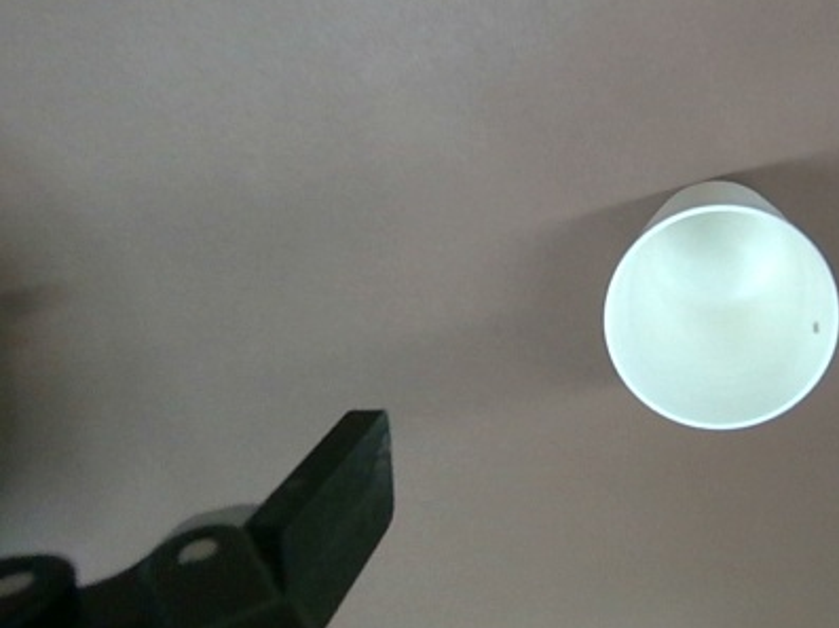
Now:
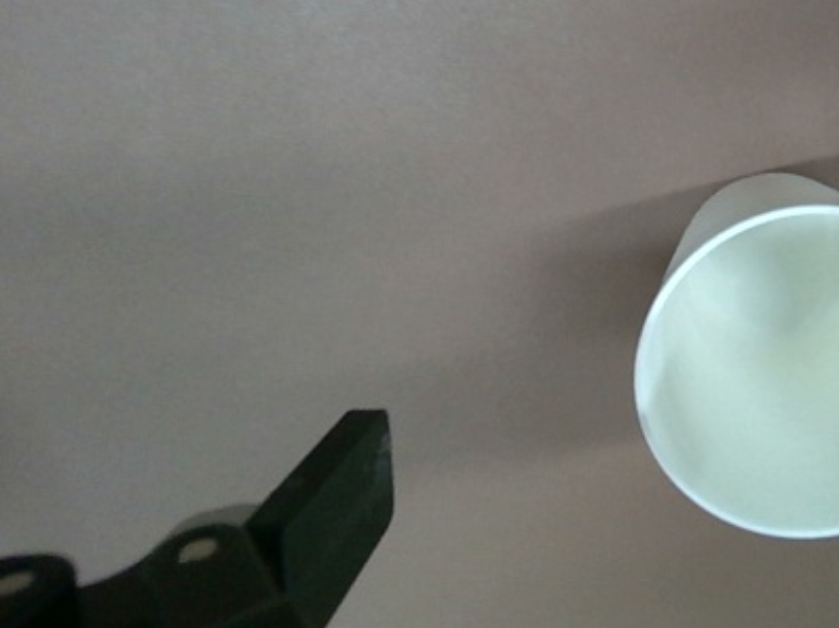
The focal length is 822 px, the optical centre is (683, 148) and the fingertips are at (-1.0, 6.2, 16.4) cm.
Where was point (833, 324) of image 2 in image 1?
[755, 291]
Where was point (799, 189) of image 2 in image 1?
[725, 191]
